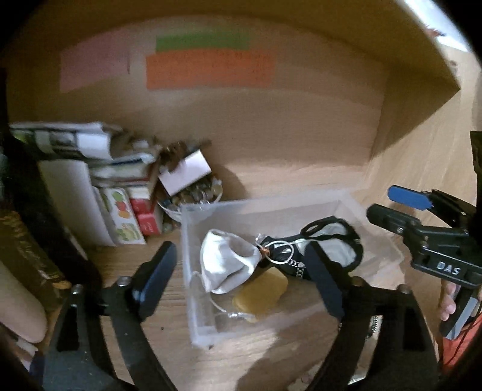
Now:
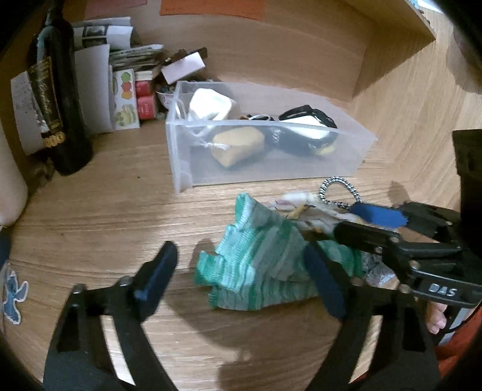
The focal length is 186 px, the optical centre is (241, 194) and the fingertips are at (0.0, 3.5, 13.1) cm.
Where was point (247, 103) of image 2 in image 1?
[263, 218]
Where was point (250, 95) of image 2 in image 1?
[266, 209]
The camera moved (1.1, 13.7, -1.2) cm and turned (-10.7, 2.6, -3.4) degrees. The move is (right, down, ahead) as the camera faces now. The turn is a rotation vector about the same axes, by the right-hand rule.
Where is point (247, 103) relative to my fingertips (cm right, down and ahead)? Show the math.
Same point in image 1: (263, 218)
Lens distortion: too large to triangulate
Depth: about 28.5 cm
Right of the camera: about 1.1 cm
Down from the camera: about -15.2 cm
Offset = (right, down, depth) - fingertips = (1.1, -15.2, 28.5) - (0.0, 3.5, 13.1) = (1.1, -18.7, 15.4) cm
Would closing now pinch that exact spot? no
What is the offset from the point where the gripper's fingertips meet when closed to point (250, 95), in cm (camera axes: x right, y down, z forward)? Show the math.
Same point in image 1: (266, 209)
Lens distortion: too large to triangulate
Depth: about 27.5 cm
Right of the camera: about 1.6 cm
Down from the camera: about -16.3 cm
Offset = (right, down, depth) - fingertips = (1.6, -16.3, 27.5) - (0.0, 3.5, 13.1) = (1.6, -19.8, 14.4) cm
Would closing now pinch that exact spot? no
